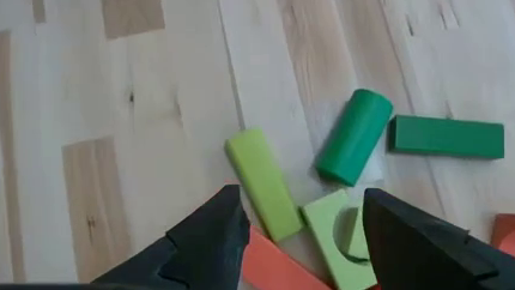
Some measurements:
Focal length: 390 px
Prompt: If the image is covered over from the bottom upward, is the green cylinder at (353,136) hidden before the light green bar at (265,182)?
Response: no

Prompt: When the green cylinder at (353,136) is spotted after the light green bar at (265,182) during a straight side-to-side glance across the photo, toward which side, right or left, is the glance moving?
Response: right

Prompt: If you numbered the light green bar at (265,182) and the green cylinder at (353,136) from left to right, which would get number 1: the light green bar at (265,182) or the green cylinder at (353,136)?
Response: the light green bar

